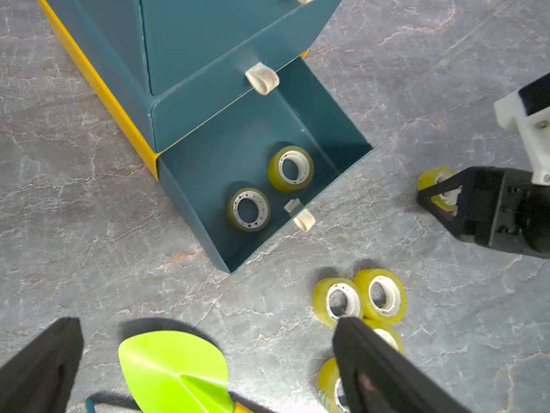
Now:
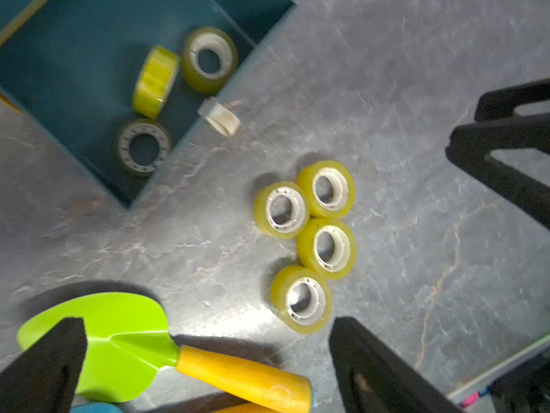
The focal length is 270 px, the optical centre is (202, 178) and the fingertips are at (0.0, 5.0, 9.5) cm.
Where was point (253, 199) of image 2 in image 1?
[314, 287]
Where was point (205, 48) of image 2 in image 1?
[289, 159]
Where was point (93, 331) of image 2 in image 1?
[168, 364]
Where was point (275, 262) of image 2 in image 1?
[326, 350]
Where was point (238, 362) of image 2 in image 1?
out of view
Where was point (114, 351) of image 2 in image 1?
[180, 389]
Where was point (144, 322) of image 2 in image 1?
[208, 370]
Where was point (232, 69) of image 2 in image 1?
[307, 180]
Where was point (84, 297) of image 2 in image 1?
[166, 332]
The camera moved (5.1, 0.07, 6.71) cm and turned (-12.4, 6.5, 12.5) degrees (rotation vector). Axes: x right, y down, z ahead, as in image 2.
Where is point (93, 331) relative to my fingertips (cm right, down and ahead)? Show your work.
Same point in image 1: (168, 364)
Lens distortion: small
With the camera's turn undone = (168, 364) rotated by (12.4, -6.5, -12.5) degrees = (173, 295)
Disparity in x = 173 − 93 = 80 px
Pixels from centre = 173 − 202 = -29 px
Depth = (focal length × move right − pixels from centre × move ahead) ÷ disparity = (270 × 5.1 − (-29) × 6.71) ÷ 80 = (1377 − (-194.59)) ÷ 80 = 1571.59 ÷ 80 = 19.6 cm
Right of the camera ≈ -7.9 cm
Down from the camera ≈ 10.4 cm
From the fingertips = (right, down, depth) − fingertips = (-7.9, 10.4, 19.6) − (0.0, 5.0, 9.5) = (-7.9, 5.4, 10.1) cm
If I closed now, would that point be between the fingertips? no
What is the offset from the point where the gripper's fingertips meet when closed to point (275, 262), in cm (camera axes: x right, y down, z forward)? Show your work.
Same point in image 1: (326, 350)
Lens distortion: small
With the camera's turn undone = (326, 350) rotated by (12.4, -6.5, -12.5) degrees = (305, 249)
Disparity in x = 305 − 275 = 30 px
Pixels from centre = 305 − 202 = 103 px
Depth = (focal length × move right − pixels from centre × move ahead) ÷ disparity = (270 × 5.1 − 103 × 6.71) ÷ 30 = (1377 − 691.13) ÷ 30 = 685.87 ÷ 30 = 22.9 cm
Right of the camera ≈ 6.1 cm
Down from the camera ≈ 6.7 cm
From the fingertips = (right, down, depth) − fingertips = (6.1, 6.7, 22.9) − (0.0, 5.0, 9.5) = (6.1, 1.7, 13.4) cm
If I closed now, would that point be between the fingertips? no
